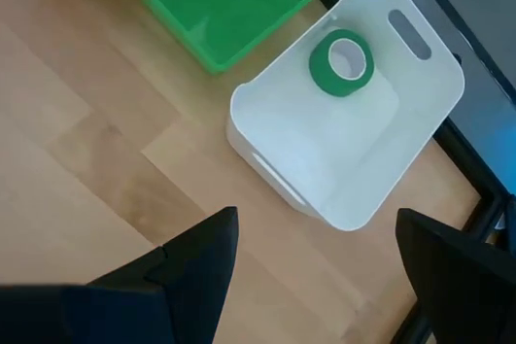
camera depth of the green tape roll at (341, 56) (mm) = 315
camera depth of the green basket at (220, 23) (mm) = 292
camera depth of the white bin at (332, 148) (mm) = 324
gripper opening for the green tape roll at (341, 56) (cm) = 6.4
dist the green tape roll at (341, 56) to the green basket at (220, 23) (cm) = 12.1
